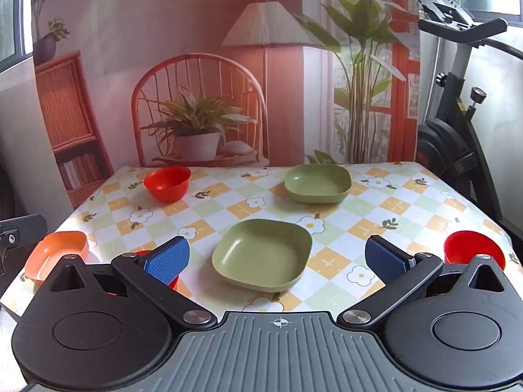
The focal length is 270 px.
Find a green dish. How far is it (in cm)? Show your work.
Pixel: (262, 255)
Opposite edges: (218, 244), (306, 264)
Size in pixels = √((306 − 218)² + (264 − 244)²) = 90 px
Actual size ≈ 14.6 cm
Depth = focal length × actual size ÷ size in pixels = 270 × 14.6 ÷ 90 = 43.8 cm
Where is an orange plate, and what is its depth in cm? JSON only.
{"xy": [59, 244], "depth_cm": 42.9}
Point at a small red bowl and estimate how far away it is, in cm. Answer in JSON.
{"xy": [172, 188], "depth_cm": 56.4}
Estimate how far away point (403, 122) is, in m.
0.820
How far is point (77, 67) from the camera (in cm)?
61.3
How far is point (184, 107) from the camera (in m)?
0.759
